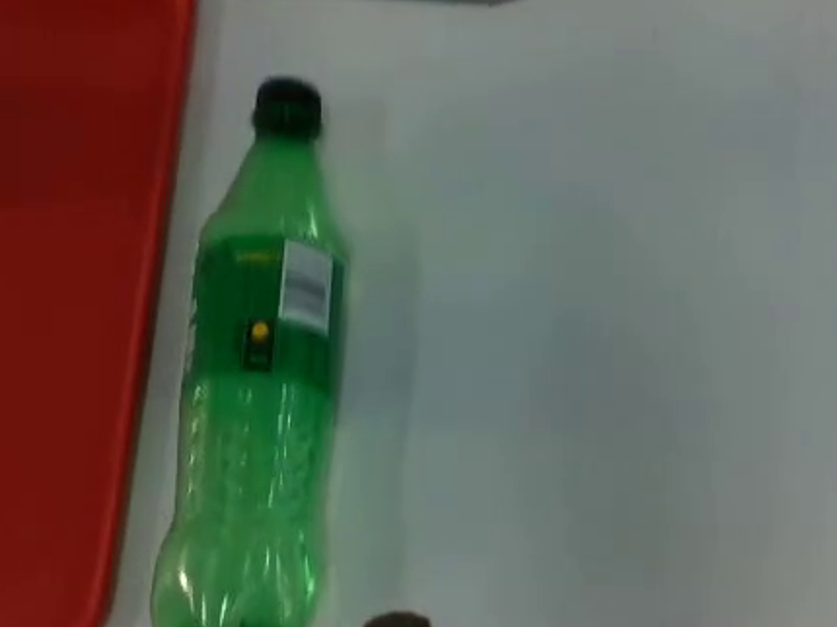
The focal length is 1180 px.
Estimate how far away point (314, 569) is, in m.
0.454
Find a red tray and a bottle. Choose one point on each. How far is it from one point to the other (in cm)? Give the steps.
Red tray: at (28, 14), depth ~ 57.8 cm
Bottle: at (240, 569), depth ~ 43.4 cm
Difference across the image ~ 27.8 cm
Depth difference = 57.8 - 43.4 = 14.4 cm
Total distance = sqrt(difference across the image**2 + depth difference**2) = sqrt(27.8**2 + 14.4**2) = 31.3 cm
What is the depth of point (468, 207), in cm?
53.7
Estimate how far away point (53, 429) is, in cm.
50.0
